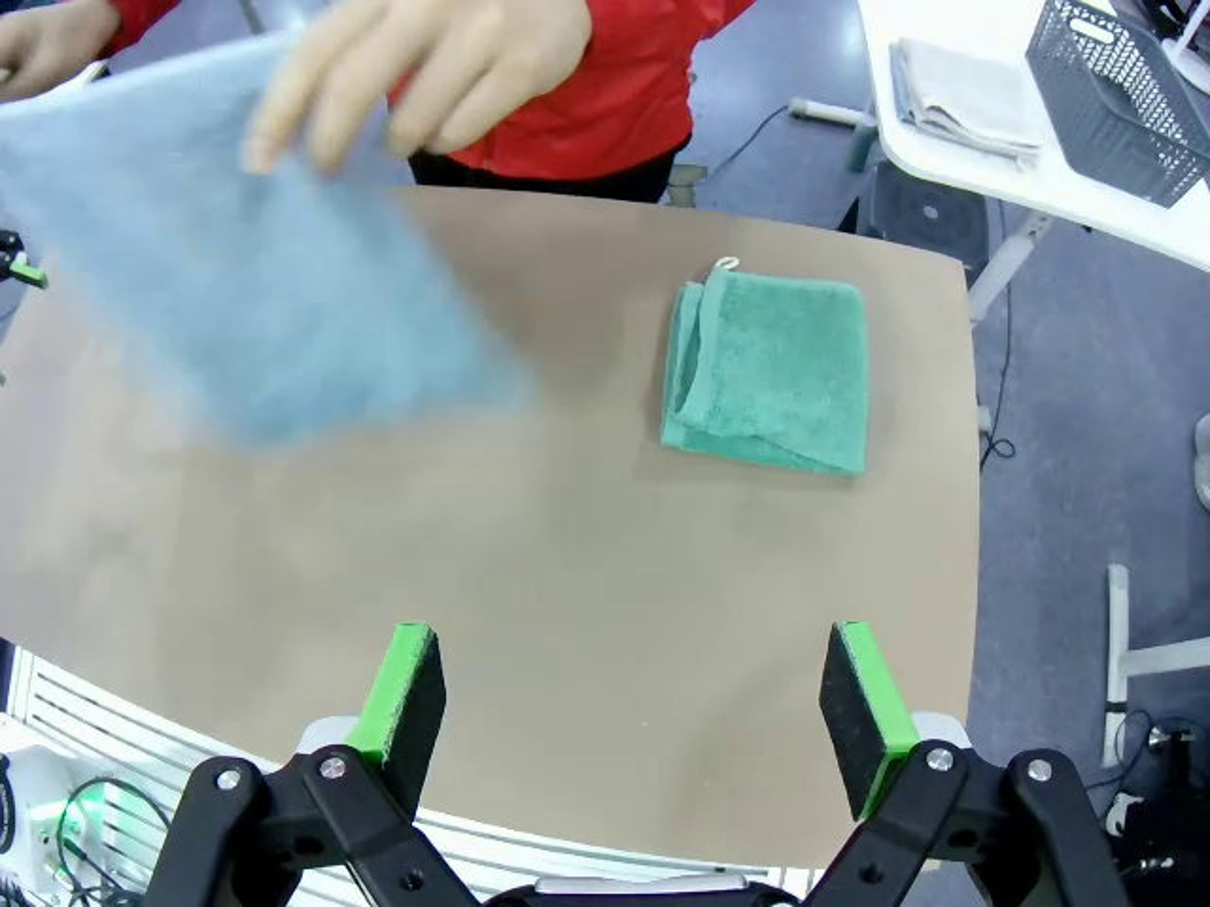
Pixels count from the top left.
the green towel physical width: 7.0 inches.
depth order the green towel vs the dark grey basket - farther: The dark grey basket.
